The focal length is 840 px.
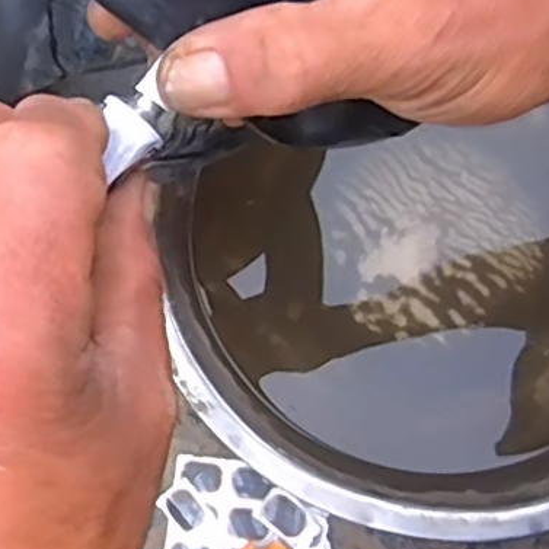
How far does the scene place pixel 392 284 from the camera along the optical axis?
592mm

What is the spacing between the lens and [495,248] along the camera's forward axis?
0.602 metres

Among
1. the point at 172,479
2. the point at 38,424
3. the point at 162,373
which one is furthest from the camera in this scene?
the point at 172,479

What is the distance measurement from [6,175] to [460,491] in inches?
16.40

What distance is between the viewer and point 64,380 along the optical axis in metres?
0.158

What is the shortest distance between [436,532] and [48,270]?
381 millimetres

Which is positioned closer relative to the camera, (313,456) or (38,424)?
(38,424)

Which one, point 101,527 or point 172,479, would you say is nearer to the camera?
point 101,527

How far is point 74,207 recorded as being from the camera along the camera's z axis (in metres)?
0.157

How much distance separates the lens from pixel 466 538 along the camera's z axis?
478mm

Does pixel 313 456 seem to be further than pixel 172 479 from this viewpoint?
No

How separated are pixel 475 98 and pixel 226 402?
31.3cm

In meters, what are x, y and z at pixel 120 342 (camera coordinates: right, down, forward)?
(-0.036, 0.016, 0.194)

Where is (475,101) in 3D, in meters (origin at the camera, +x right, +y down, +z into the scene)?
(0.051, -0.044, 0.216)

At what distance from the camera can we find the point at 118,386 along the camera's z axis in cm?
18.6

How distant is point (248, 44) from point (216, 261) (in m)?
0.397

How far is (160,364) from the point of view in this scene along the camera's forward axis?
20.0cm

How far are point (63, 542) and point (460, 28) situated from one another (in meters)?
0.146

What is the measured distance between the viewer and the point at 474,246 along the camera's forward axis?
603 millimetres

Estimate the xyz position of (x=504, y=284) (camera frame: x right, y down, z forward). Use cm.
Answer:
(16.1, 0.7, 59.7)

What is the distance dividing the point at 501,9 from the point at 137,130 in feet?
0.304

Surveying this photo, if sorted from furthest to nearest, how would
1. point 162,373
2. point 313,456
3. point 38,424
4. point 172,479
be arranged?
point 172,479, point 313,456, point 162,373, point 38,424

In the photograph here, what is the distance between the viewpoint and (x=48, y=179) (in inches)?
6.07
